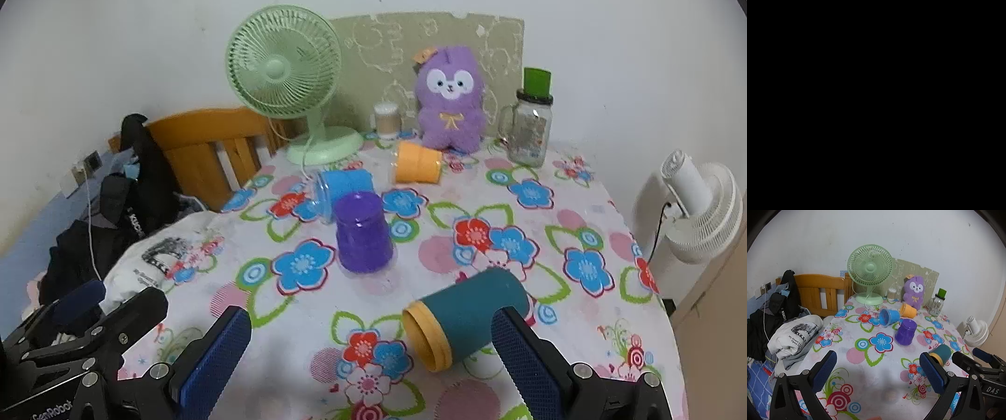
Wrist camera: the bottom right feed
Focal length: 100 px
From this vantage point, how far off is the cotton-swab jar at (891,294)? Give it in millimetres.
636 millimetres
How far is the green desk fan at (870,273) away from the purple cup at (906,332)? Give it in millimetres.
306 millimetres
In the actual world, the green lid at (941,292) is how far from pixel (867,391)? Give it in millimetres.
623 millimetres
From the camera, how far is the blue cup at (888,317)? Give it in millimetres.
401 millimetres
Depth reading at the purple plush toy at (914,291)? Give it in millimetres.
562 millimetres
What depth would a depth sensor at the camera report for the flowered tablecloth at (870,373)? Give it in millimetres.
242 millimetres
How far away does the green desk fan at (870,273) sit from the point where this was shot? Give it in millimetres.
417 millimetres
